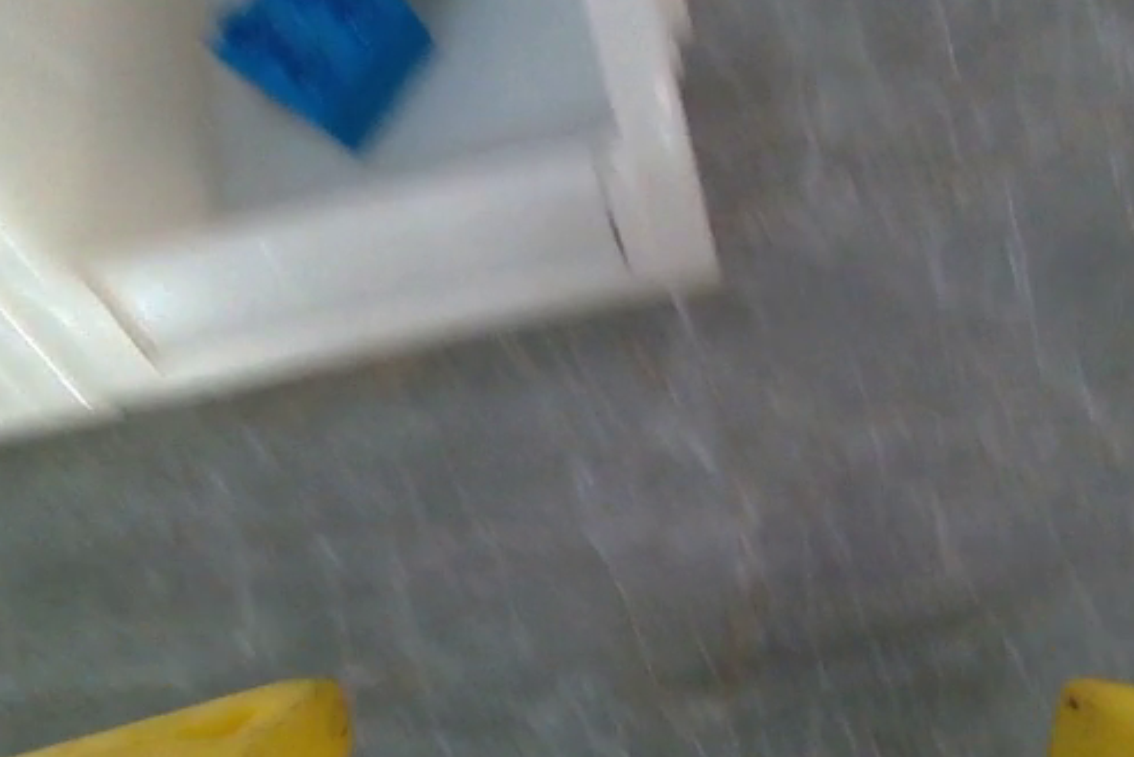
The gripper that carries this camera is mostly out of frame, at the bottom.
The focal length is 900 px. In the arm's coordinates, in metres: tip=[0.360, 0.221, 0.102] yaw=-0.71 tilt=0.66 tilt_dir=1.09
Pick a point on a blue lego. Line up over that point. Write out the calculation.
Blue lego: at (323, 37)
Going straight down, the gripper lands at: (773, 646)
Gap right in the image ≈ -0.088 m
Gap up in the image ≈ 0.122 m
Image right, in the arm's axes = (cos(yaw), sin(yaw)) = (cos(-0.71), sin(-0.71)) = (0.758, -0.652)
Image up, in the arm's axes = (-sin(yaw), cos(yaw)) = (0.652, 0.758)
Move = gap right × image right + gap up × image up = -0.088 × (0.758, -0.652) + 0.122 × (0.652, 0.758) = (0.013, 0.150) m
New position = tip + move = (0.360, 0.221) + (0.013, 0.150) = (0.373, 0.371) m
Length of the move = √(0.013² + 0.150²) = 0.151 m
Lined up to begin with (within 0.02 m)? 0.151 ≥ 0.02, so no
